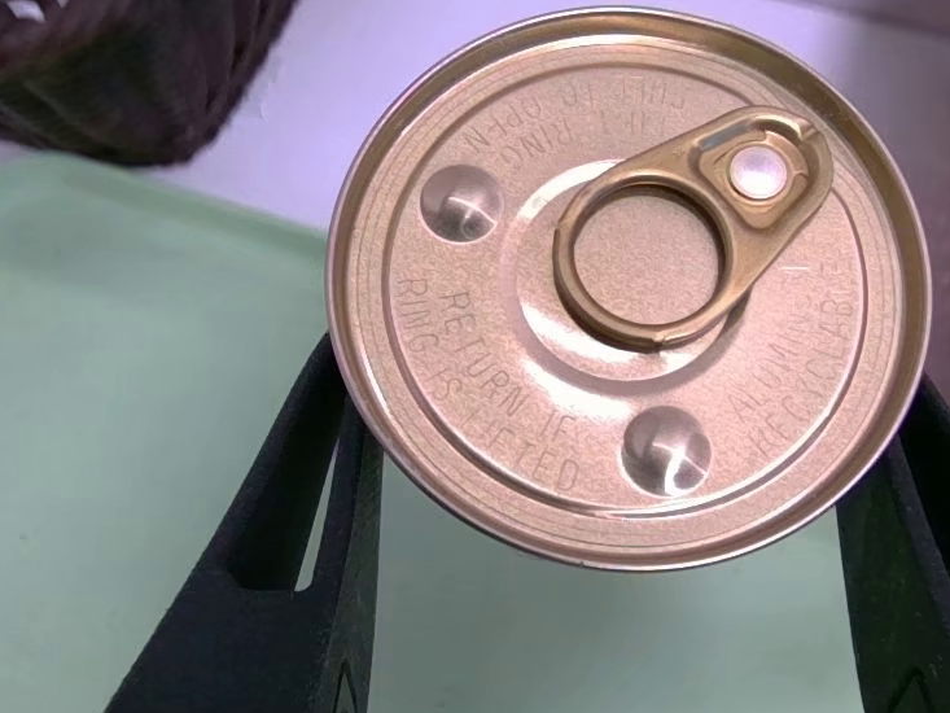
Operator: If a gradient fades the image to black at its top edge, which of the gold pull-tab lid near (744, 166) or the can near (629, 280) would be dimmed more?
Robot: the gold pull-tab lid
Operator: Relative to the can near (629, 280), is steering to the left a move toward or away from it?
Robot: away from
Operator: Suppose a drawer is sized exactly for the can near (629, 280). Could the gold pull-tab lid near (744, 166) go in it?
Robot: yes
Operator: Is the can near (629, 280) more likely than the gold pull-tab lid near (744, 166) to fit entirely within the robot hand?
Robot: no
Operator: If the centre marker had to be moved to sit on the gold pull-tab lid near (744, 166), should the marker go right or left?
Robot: right
